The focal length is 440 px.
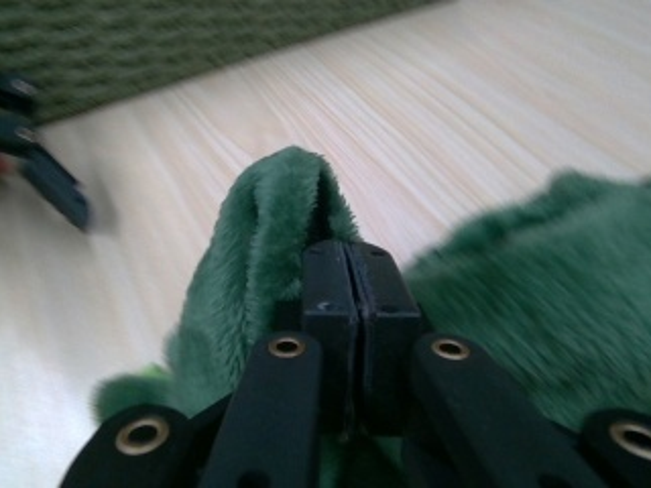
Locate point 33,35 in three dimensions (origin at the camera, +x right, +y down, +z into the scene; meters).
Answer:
(-0.156, -0.111, 0.225)

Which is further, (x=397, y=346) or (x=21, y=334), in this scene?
(x=21, y=334)

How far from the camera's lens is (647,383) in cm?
8.9

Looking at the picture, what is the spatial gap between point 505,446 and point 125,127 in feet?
0.895

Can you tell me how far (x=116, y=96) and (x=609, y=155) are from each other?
0.962ft

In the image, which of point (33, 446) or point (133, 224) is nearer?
point (33, 446)

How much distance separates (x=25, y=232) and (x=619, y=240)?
24.9cm

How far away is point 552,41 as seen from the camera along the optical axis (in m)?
0.326

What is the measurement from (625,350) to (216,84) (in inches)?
10.62

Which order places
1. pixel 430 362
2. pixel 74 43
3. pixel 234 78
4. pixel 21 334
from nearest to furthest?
pixel 430 362
pixel 21 334
pixel 74 43
pixel 234 78

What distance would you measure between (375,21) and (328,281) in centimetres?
30.8

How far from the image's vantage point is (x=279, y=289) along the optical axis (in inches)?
4.21

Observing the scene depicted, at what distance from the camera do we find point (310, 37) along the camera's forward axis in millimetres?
319

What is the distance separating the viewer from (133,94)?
0.912ft

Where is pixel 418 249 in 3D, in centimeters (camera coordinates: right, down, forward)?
(4.3, 0.2, 21.2)

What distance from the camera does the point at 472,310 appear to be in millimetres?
103

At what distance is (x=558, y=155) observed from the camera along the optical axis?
253 millimetres

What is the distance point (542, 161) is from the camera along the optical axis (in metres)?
0.250

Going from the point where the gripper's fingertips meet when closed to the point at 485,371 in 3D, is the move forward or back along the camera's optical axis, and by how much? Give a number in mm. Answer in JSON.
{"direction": "back", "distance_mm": 47}

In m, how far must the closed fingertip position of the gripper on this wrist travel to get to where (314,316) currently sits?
0.036

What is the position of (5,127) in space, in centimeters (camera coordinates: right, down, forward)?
(-14.0, -5.1, 18.4)

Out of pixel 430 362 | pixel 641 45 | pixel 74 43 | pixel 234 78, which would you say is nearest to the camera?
pixel 430 362

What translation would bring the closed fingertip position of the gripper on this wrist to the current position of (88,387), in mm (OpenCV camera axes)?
(-95, 50, 56)

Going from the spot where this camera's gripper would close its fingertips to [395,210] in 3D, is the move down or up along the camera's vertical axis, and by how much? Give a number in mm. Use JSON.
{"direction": "up", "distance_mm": 23}

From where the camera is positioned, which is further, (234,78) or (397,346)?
(234,78)

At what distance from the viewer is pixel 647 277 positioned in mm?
118

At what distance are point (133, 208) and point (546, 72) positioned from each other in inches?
10.87
